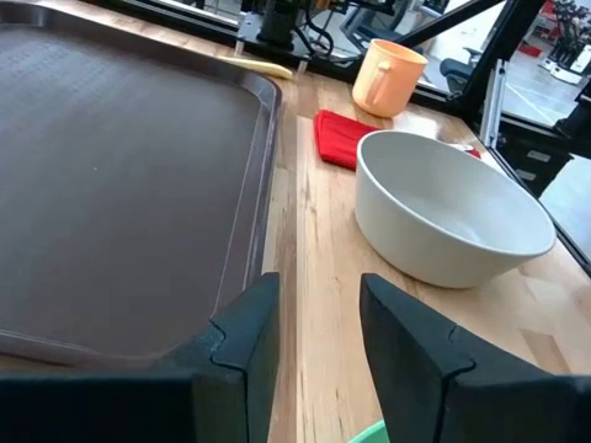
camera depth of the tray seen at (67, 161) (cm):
30.6
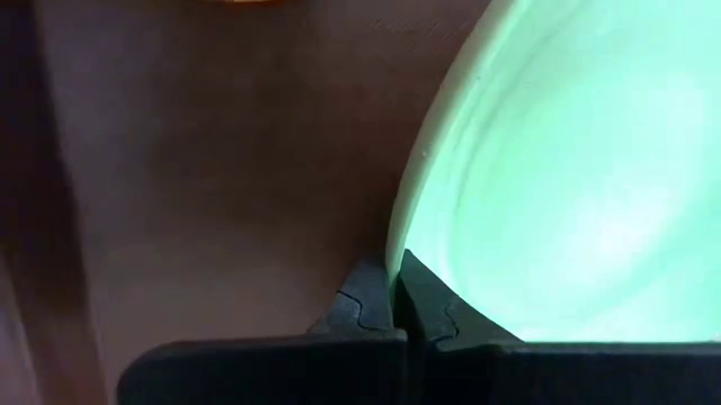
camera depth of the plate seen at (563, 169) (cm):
12.8
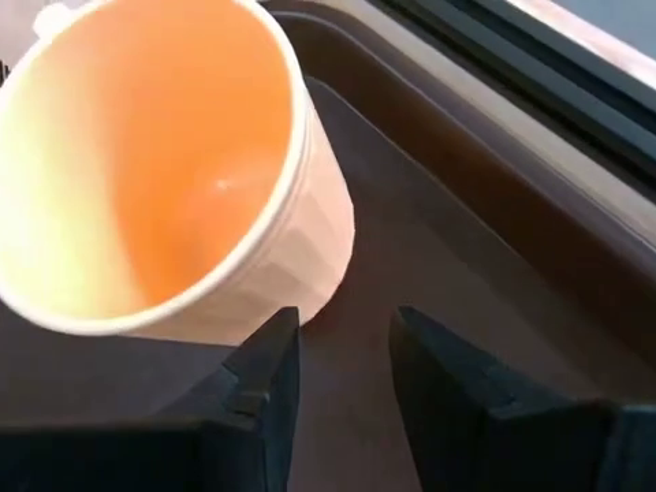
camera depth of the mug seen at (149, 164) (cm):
14.8
